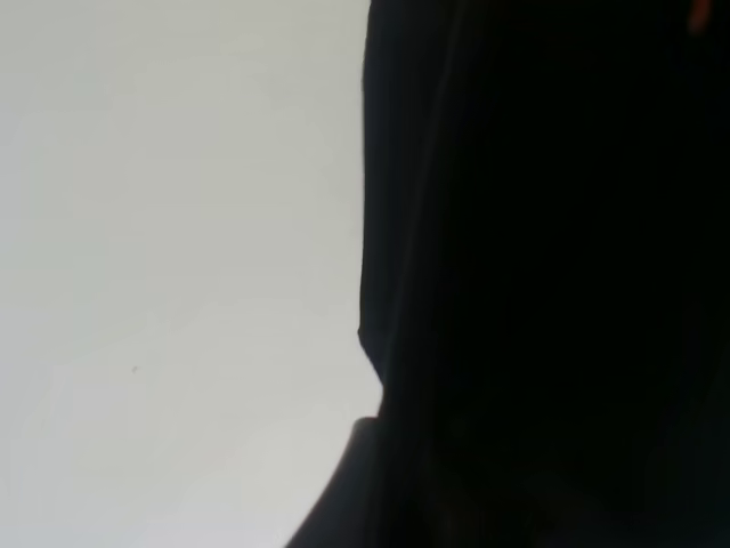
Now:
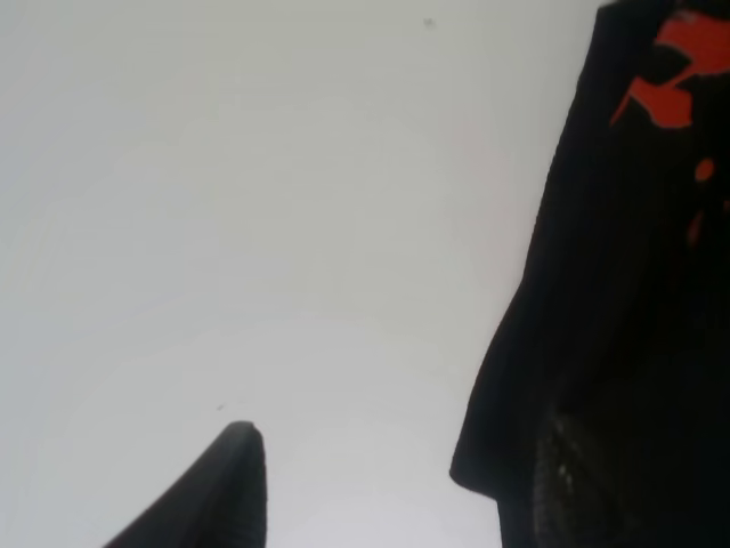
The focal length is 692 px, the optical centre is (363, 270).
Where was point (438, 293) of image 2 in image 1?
[304, 220]
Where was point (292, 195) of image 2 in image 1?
[164, 163]
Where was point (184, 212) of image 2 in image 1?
[81, 202]
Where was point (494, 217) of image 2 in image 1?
[332, 139]
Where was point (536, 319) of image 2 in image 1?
[387, 221]
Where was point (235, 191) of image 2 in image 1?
[117, 172]
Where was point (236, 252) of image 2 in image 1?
[133, 227]
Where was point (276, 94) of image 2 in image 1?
[126, 74]
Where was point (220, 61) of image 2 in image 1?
[72, 56]
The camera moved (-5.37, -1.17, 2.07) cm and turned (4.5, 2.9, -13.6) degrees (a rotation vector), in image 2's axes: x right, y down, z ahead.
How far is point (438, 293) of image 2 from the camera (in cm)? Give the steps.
Same point in image 1: (304, 220)
Lens distortion: small
Corrected for the turn = (304, 220) rotated by (-4.5, -2.9, 13.6) degrees = (276, 257)
Parallax in x = 276 − 438 = -162 px
Pixels from centre = 276 − 363 = -87 px
Depth = (focal length × move right − pixels from centre × move ahead) ÷ parallax = (692 × (-5.37) − (-87) × 2.07) ÷ (-162) = (-3716.04 − (-180.09)) ÷ (-162) = -3535.95 ÷ (-162) = 21.8 cm
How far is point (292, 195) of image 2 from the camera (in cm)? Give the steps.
Same point in image 1: (164, 163)
Lens distortion: small
Corrected for the turn = (164, 163) rotated by (-4.5, -2.9, 13.6) degrees = (153, 169)
Parallax in x = 153 − 292 = -139 px
Pixels from centre = 153 − 363 = -210 px
Depth = (focal length × move right − pixels from centre × move ahead) ÷ parallax = (692 × (-5.37) − (-210) × 2.07) ÷ (-139) = (-3716.04 − (-434.7)) ÷ (-139) = -3281.34 ÷ (-139) = 23.6 cm
